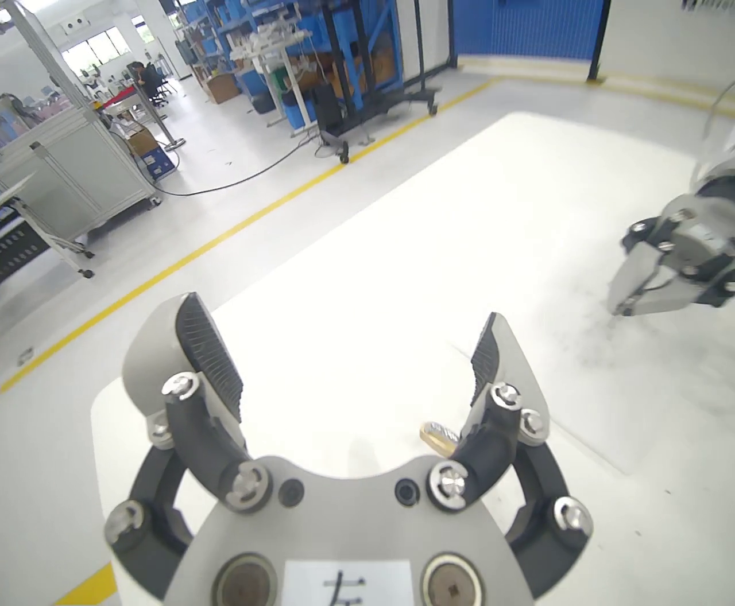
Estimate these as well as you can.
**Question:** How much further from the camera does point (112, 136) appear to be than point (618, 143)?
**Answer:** 1.77 m.

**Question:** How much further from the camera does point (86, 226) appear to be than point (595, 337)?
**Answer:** 2.13 m.

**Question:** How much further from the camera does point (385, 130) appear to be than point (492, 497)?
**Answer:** 2.18 m.

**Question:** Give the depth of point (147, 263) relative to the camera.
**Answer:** 2.04 m.

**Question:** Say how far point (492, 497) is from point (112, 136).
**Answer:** 3.45 m.

